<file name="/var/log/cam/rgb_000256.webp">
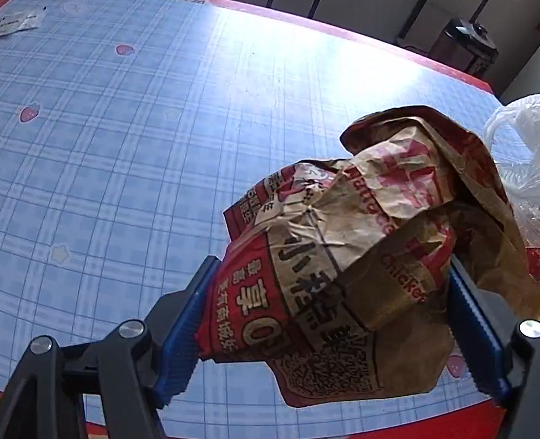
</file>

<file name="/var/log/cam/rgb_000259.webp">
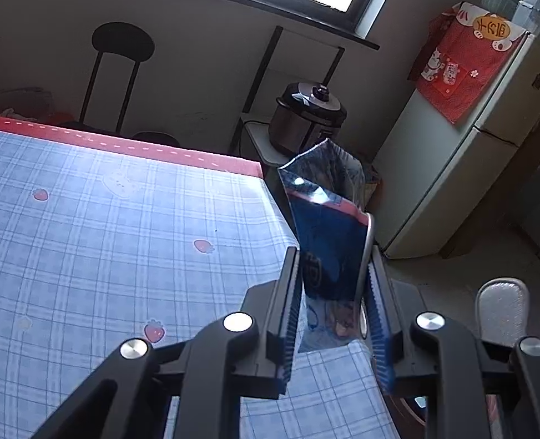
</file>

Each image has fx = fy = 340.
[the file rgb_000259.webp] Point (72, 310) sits 35.1 cm from the camera.
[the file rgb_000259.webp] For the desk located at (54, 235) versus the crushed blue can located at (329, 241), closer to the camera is the crushed blue can.
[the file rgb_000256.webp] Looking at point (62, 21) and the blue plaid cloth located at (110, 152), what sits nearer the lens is the blue plaid cloth located at (110, 152).
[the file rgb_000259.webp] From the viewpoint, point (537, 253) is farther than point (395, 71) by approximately 88.7 cm.
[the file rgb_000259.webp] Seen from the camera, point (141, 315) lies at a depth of 38.6 cm.
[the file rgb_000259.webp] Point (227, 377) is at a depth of 7.1 cm.
